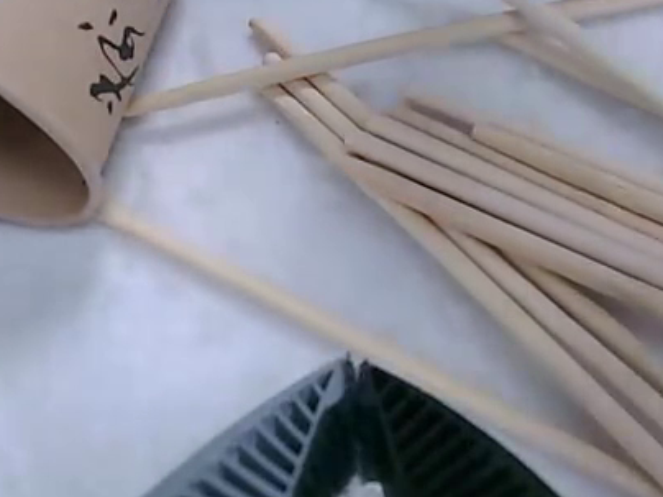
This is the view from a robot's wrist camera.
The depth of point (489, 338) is 16.3 centimeters.
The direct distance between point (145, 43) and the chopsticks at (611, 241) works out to 12.3 centimeters.
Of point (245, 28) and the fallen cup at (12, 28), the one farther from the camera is point (245, 28).
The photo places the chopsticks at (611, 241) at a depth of 15.8 centimeters.
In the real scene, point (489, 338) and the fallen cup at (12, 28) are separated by 11.7 centimeters, point to point.
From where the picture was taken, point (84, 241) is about 20.3 centimeters away.
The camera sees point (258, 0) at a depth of 22.2 centimeters.
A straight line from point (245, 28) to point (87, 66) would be 6.5 centimeters long.
